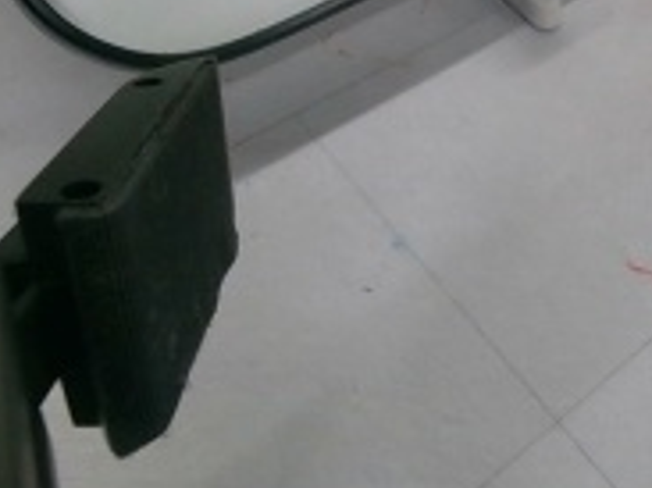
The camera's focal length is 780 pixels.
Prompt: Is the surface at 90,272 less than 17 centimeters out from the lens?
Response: Yes

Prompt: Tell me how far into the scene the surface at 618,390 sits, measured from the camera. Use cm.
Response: 15.3 centimeters

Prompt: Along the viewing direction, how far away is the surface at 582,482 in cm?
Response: 14.4 centimeters

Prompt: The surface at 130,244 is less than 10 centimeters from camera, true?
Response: Yes

